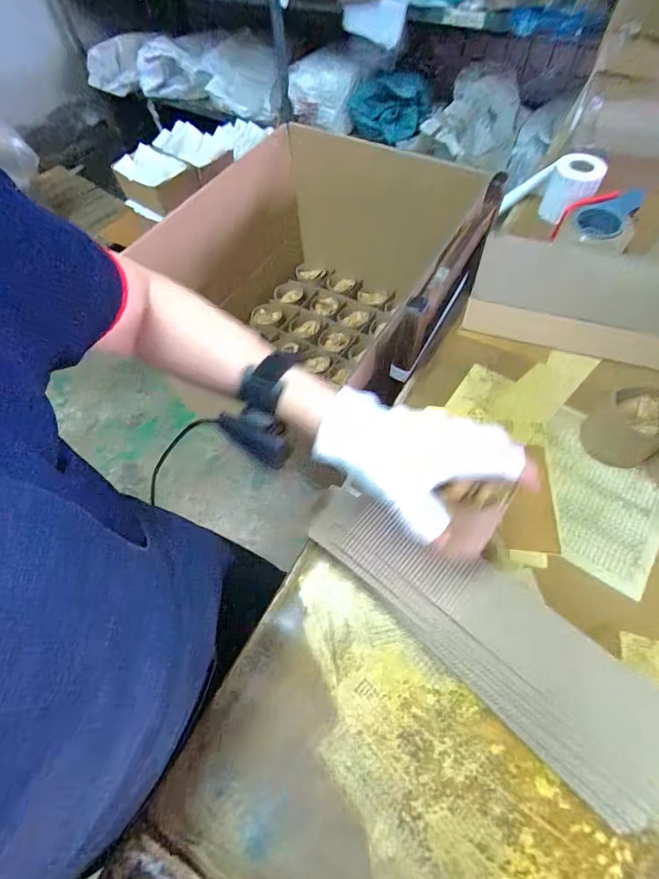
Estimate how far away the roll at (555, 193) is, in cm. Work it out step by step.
Edge pixels: (500, 215), (590, 154)
True size ≈ 19.7 cm
Size in pixels = √((590 − 500)² + (215 − 154)²) = 109 px
Focal length ≈ 410 px
Depth = focal length × true size / size in pixels = 410 × 19.7 / 109 = 74.1 cm
